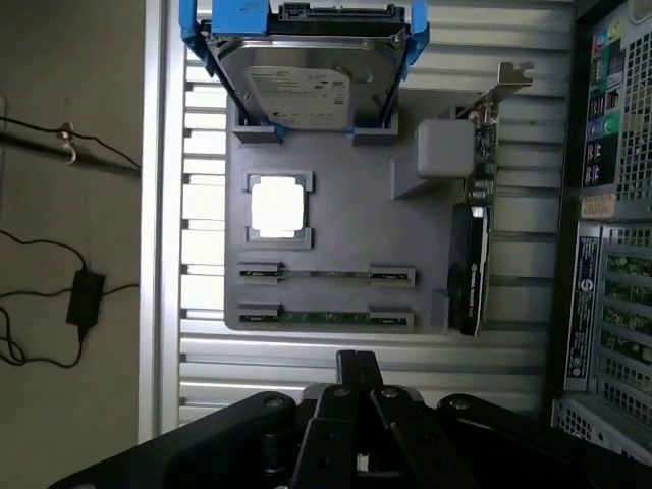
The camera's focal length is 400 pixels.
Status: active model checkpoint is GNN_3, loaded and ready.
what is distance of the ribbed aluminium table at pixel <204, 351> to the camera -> 36 centimetres.
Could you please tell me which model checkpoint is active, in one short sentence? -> The active model checkpoint is GNN_3.
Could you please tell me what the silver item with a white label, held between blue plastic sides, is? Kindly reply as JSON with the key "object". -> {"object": "hard disk drive"}
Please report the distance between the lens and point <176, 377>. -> 36 centimetres.
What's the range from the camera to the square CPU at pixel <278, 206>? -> 33 centimetres.
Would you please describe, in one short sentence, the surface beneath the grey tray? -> It is a silver, ribbed metal tabletop.
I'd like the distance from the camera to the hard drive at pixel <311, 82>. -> 23 centimetres.
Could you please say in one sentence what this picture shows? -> A black gripper reaches towards a grey tray of computer parts on a metal table, with an open computer case to the right.
